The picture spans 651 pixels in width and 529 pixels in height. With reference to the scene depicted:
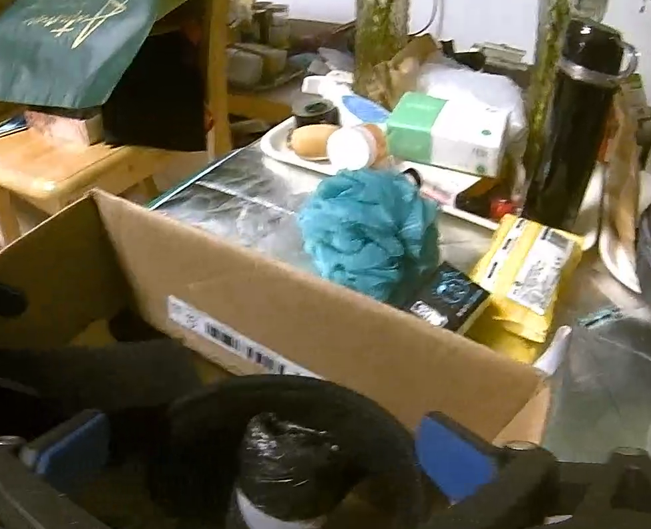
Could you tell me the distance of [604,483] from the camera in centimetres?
7.0

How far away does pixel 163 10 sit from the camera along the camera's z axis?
2.230 feet

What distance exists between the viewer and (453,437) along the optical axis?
112 mm

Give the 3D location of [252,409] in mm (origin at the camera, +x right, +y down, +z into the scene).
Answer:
(-33, 67, 222)

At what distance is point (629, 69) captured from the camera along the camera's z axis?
37.0 cm

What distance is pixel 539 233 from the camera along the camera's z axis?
1.464 ft

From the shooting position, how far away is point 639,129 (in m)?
0.764

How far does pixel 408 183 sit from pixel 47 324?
0.988 ft

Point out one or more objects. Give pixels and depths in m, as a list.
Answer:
- teal bath pouf (366,232): 0.393 m
- black curved cushion (292,399): 0.221 m
- foil-covered desk (226,192): 0.573 m

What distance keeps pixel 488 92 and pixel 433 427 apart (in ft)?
1.932

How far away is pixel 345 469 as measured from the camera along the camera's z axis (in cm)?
21.2

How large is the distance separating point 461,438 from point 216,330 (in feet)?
0.575

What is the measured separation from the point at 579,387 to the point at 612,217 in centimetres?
23.5

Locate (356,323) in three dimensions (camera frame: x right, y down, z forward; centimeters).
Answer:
(1.3, 2.5, 21.0)

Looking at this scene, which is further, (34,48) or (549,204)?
(34,48)

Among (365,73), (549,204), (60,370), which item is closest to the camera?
(60,370)

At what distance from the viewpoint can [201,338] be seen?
0.271 metres

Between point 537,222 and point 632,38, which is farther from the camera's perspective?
point 632,38
